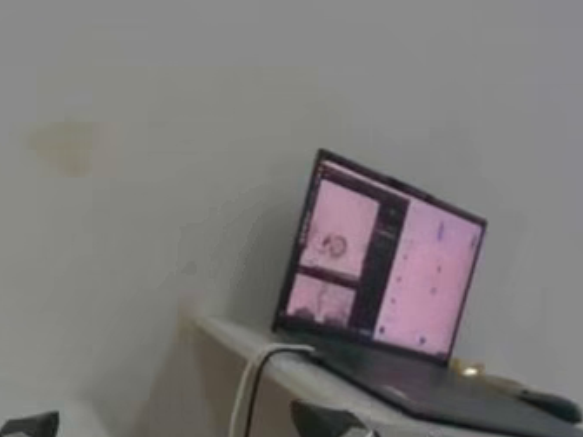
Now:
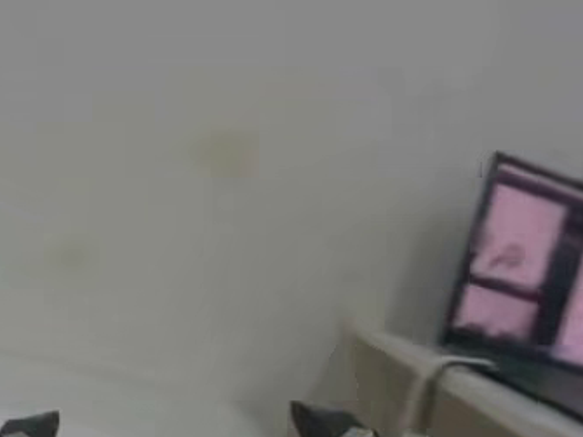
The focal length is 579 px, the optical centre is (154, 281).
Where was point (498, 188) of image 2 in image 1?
[322, 184]
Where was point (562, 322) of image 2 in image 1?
[379, 307]
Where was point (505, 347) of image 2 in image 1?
[329, 332]
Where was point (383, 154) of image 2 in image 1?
[220, 147]
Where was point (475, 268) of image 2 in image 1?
[303, 259]
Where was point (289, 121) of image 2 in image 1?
[127, 111]
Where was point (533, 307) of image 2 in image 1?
[352, 293]
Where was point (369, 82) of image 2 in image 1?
[205, 77]
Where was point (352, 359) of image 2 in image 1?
[194, 349]
